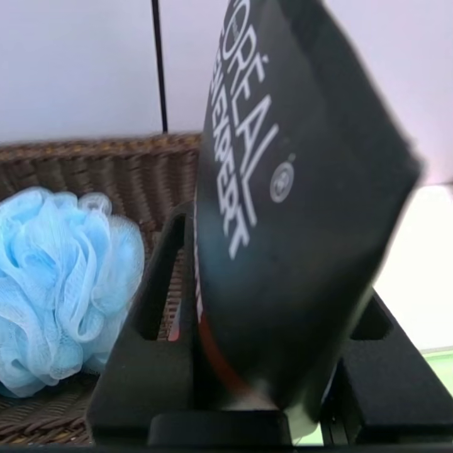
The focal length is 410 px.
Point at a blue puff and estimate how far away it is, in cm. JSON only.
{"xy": [38, 260], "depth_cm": 24.0}
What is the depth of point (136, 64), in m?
0.265
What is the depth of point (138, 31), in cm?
24.6
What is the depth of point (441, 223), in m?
0.398
